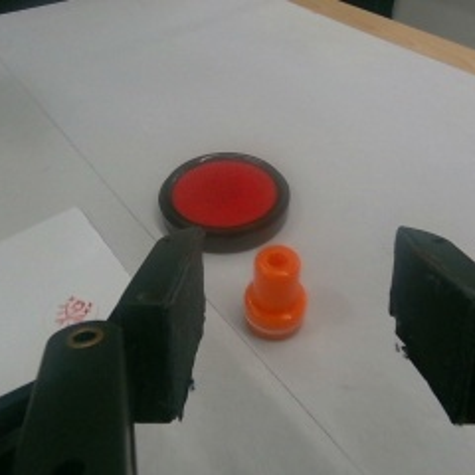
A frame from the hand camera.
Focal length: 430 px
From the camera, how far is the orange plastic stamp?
16.7 cm
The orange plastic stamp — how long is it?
3.8 cm
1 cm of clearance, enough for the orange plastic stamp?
No
